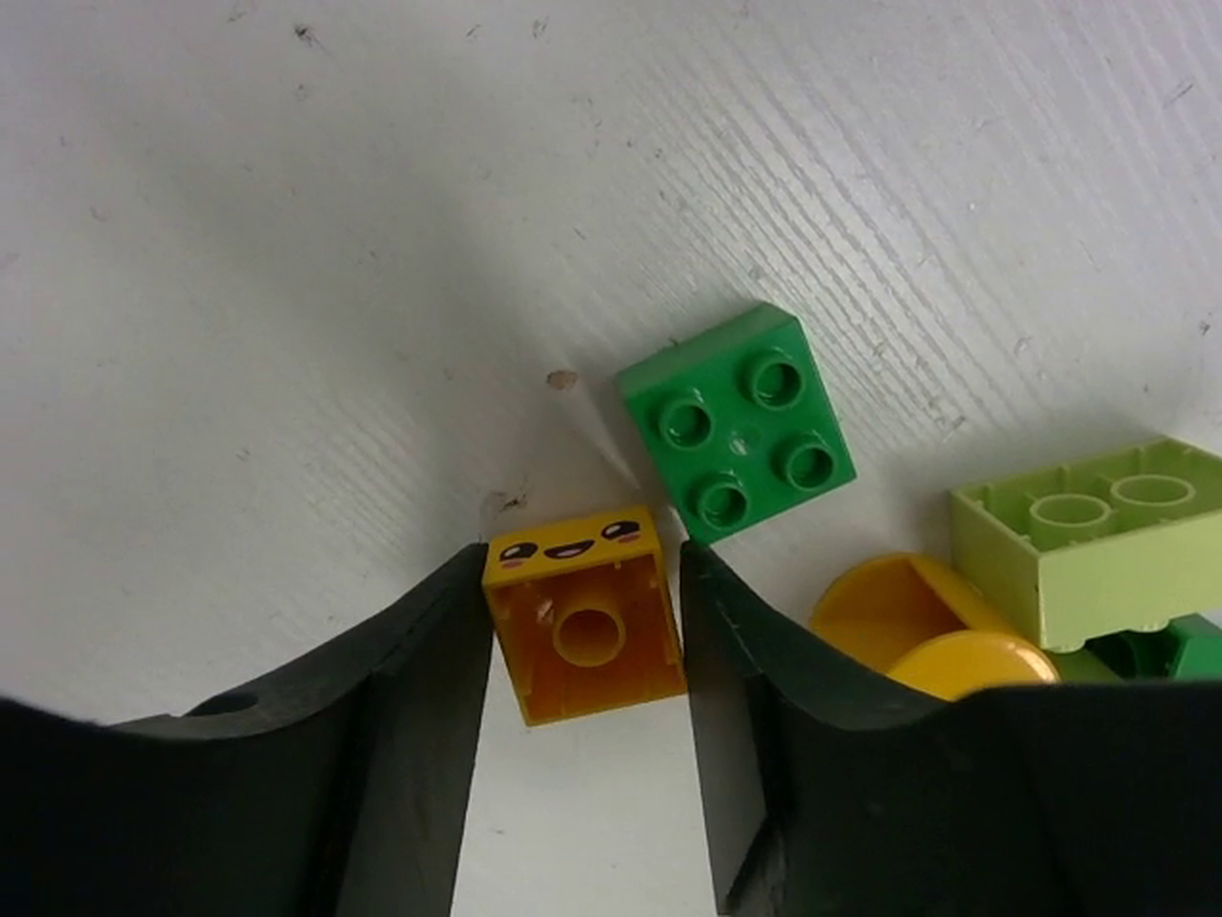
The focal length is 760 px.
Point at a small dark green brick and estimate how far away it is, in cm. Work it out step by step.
Position in the image: (732, 411)
Endpoints: (699, 335), (783, 511)
Span in pixels = sqrt((783 - 699)**2 + (511 - 335)**2) = 195 px
True span ~ 3.4 cm
Distance = focal length * true span / span in pixels = 760 * 3.4 / 195 = 13.3 cm
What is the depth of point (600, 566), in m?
0.137
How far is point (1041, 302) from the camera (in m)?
0.143
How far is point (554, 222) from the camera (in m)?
0.132
